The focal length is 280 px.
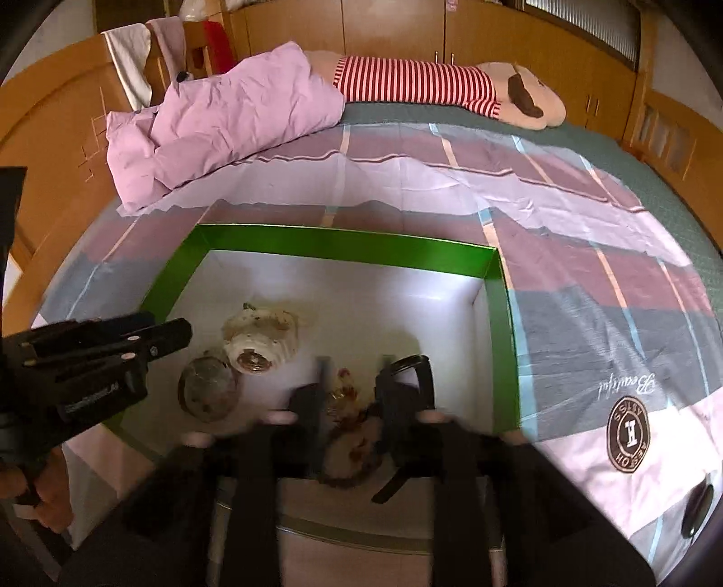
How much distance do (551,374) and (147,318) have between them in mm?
333

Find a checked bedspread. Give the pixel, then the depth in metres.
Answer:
(588, 289), 0.251 metres

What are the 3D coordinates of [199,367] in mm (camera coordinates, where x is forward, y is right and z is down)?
(217, -143, 66)

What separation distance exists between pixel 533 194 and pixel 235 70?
70.9 cm

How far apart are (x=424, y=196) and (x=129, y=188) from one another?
0.54 m

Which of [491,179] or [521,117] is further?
[521,117]

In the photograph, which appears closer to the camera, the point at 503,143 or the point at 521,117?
the point at 503,143

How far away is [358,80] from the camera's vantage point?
0.69 meters

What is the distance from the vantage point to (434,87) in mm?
685

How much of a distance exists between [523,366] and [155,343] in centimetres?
27.5

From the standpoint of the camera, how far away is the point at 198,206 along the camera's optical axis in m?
0.40

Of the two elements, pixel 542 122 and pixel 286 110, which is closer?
pixel 286 110

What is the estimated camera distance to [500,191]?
14.96 inches

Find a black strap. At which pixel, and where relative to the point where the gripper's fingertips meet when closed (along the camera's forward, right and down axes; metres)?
(428, 376), offset (0.067, 0.052, 0.025)

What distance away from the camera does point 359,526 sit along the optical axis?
142 mm

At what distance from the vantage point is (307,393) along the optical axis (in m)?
0.09

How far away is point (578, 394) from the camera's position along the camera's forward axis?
0.599 feet

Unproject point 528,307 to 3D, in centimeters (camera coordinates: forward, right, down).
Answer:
(24.5, 17.4, 1.4)

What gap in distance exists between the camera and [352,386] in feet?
0.69
